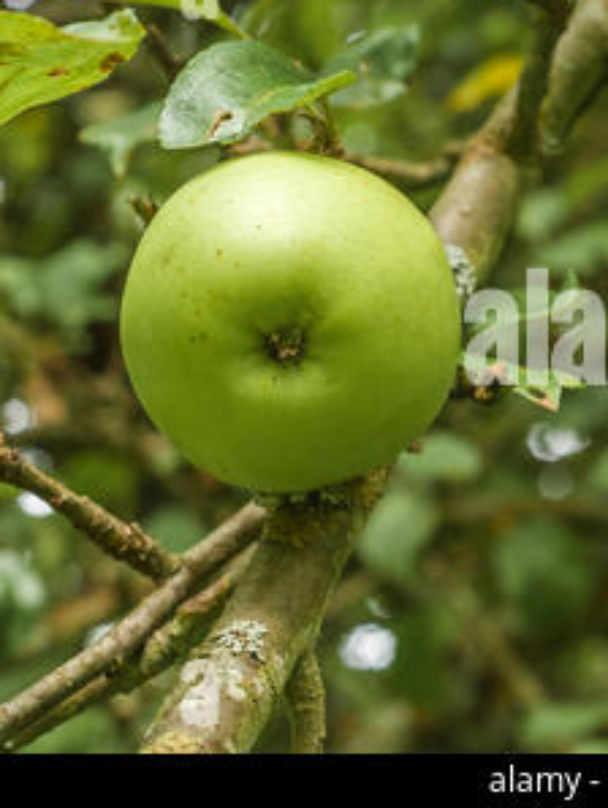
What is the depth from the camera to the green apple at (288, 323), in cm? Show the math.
Opposite edges: (288, 151), (288, 495)
Real size across the view ≈ 7.2 cm
Apparent size = 495 − 151 = 344 px
Focal length ≈ 3710 px
Depth = focal length × real size ÷ apparent size = 3710 × 7.2 ÷ 344 = 77.7 cm
